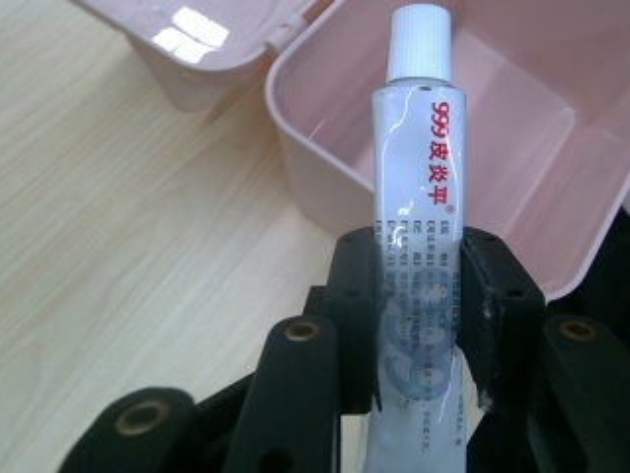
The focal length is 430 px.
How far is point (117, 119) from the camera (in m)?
0.289
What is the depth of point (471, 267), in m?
0.091
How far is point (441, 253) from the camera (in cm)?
9.9
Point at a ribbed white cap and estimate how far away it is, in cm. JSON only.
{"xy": [420, 44], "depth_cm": 10.0}
